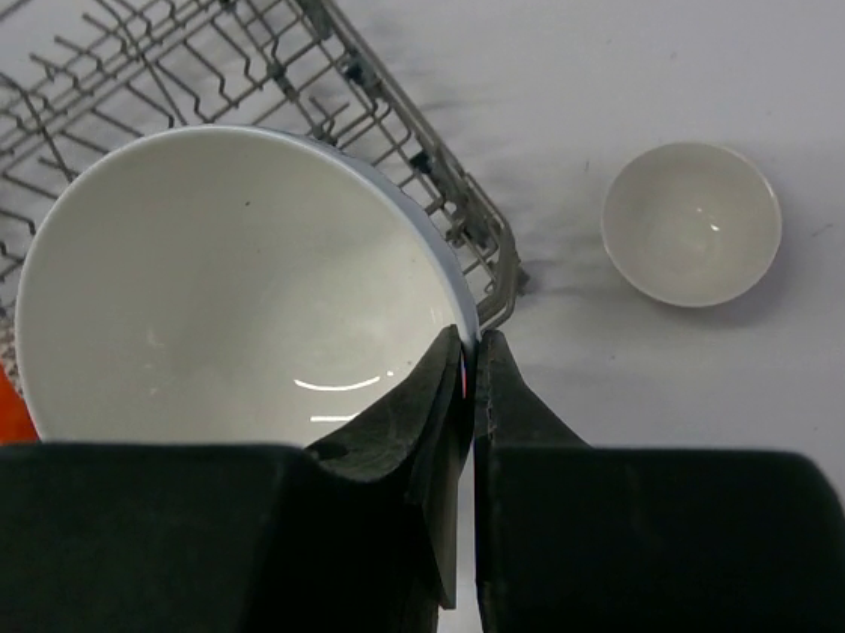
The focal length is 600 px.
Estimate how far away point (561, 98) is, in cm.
49.1
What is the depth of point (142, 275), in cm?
16.5
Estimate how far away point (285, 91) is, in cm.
50.4
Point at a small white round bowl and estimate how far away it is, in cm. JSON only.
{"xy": [690, 211], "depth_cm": 43.1}
